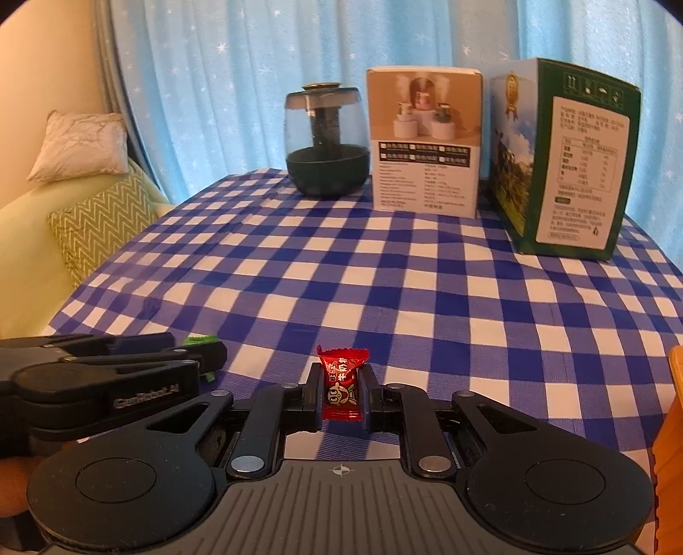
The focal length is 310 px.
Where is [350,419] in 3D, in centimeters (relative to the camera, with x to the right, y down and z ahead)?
(0.4, 5.2, 12.8)

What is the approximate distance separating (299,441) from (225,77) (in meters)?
0.937

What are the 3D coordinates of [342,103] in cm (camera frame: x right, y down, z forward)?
(0.3, -26.6, 38.8)

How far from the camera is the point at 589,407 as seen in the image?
0.158 m

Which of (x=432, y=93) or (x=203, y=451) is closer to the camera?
(x=203, y=451)

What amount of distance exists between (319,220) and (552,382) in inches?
12.51

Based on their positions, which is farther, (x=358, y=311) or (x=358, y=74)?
(x=358, y=74)

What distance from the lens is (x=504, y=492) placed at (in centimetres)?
4.5

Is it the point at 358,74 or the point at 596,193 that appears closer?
the point at 596,193

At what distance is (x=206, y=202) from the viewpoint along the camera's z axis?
513mm

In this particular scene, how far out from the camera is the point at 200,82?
0.795 meters

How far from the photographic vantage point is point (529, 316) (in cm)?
22.9

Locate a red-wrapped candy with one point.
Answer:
(342, 382)

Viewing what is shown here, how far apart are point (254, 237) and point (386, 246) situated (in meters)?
0.160

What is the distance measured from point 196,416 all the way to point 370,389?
5.6 cm

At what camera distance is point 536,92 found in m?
0.198

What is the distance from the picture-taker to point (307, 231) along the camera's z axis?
1.228 ft

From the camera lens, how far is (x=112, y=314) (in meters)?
0.285
